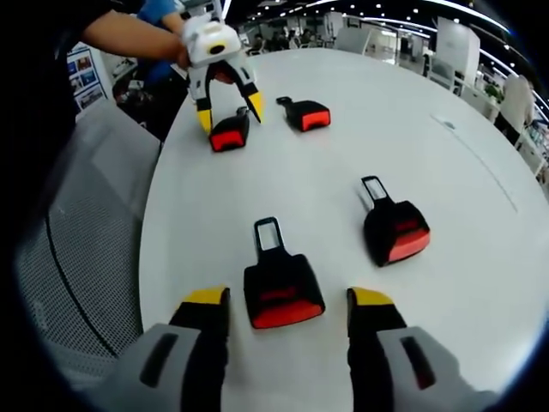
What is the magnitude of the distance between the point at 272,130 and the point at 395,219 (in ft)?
0.704

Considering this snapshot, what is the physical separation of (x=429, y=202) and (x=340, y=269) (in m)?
0.129

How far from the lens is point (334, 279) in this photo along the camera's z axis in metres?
0.128

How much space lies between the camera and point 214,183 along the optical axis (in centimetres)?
20.7

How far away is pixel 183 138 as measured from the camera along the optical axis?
300 millimetres

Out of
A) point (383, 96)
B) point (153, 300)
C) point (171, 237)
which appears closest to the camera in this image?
point (153, 300)

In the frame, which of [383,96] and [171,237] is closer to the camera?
[171,237]

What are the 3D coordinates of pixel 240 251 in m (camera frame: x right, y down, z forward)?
(-0.036, 0.036, 0.152)

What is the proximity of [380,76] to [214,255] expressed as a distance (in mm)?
723

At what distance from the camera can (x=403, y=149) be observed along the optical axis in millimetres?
202

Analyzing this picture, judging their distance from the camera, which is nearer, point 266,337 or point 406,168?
point 266,337

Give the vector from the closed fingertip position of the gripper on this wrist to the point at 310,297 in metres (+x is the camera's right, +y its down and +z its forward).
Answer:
(0.014, -0.009, -0.024)

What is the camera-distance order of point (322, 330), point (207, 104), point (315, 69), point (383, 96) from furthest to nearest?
point (315, 69) → point (383, 96) → point (207, 104) → point (322, 330)

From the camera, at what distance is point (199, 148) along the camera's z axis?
261 mm

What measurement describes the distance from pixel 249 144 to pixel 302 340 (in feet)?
0.788

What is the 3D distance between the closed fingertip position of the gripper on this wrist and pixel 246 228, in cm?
7.0

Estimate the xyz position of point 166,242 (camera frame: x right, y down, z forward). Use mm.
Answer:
(-126, 35, 167)

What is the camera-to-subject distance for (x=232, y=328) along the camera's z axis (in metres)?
0.115

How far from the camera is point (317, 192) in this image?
0.178 metres

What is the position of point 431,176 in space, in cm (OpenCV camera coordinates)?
(19.2, -4.3, 17.0)

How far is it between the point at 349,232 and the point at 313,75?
0.538m

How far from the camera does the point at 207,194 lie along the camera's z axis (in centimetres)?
19.8

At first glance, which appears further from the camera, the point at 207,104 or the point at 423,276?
the point at 207,104

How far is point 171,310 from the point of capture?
124 mm

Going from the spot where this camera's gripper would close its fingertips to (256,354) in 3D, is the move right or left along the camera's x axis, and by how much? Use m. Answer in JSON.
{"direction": "left", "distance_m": 0.023}

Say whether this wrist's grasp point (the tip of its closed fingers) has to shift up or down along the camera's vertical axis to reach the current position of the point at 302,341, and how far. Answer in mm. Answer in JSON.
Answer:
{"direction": "down", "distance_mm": 32}

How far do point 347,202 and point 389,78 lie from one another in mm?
631
